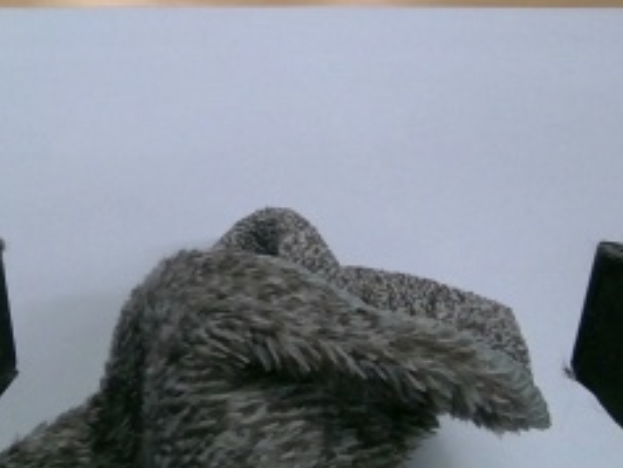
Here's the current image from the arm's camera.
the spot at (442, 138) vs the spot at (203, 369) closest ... The spot at (203, 369).
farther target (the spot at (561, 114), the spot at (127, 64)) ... The spot at (561, 114).
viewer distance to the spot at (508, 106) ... 0.36 meters.
